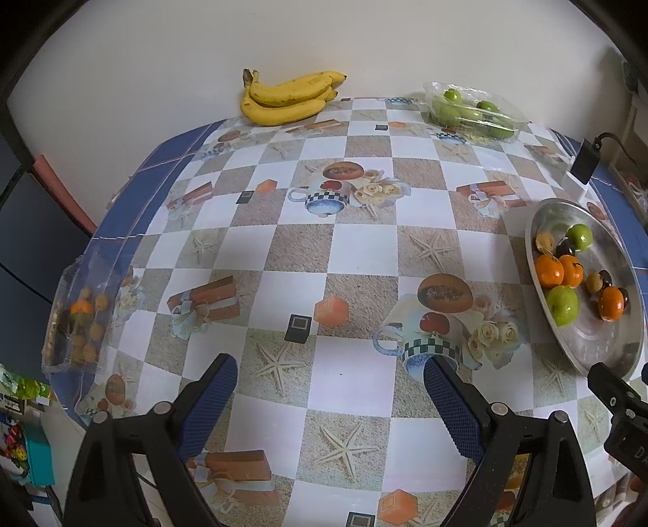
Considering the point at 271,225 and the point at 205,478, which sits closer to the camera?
the point at 205,478

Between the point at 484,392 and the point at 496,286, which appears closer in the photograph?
the point at 484,392

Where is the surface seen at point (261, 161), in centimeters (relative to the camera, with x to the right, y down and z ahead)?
(-10.2, -18.9, 33.7)

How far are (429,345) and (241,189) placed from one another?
0.302 metres

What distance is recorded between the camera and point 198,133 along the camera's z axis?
0.471 metres

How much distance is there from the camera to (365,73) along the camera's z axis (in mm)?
370

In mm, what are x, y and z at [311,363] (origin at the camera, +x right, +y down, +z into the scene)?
(-14, 63, 195)

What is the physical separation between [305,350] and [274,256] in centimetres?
10.3

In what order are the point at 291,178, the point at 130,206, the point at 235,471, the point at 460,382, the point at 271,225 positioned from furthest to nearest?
the point at 130,206 → the point at 291,178 → the point at 271,225 → the point at 235,471 → the point at 460,382

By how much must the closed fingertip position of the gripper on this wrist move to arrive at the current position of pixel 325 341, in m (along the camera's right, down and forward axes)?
(-0.002, 0.011, 0.070)

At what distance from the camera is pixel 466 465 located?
13.4 centimetres

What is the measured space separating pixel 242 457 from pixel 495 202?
375 mm

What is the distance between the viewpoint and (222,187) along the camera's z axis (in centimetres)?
32.6

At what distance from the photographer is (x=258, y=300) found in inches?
9.03

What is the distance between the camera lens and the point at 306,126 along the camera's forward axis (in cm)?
37.3

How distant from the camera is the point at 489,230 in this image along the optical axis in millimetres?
227

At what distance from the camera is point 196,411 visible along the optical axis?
0.230 ft

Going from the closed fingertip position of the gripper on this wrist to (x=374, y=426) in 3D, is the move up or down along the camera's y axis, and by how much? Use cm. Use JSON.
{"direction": "down", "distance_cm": 7.1}

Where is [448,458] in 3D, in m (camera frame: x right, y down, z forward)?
(0.092, 0.133, 0.141)

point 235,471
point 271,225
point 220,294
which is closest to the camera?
point 235,471

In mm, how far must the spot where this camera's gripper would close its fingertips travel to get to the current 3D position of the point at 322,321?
80

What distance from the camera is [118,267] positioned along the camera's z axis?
0.297m

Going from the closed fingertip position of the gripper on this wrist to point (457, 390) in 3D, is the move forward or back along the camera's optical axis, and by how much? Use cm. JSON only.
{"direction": "back", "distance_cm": 5.1}

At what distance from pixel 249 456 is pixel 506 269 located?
0.959 ft

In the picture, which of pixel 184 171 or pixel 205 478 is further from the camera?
pixel 184 171

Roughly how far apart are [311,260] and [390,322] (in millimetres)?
96

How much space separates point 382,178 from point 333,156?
8.4 cm
